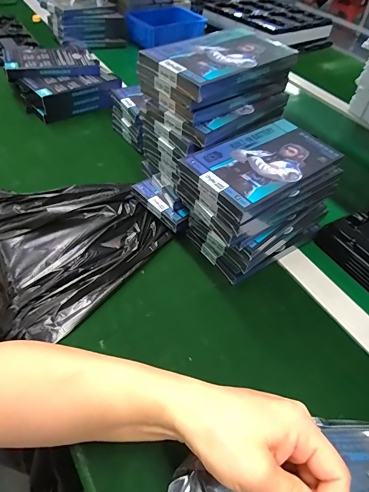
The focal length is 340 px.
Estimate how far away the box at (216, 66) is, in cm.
38.9
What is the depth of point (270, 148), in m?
0.365
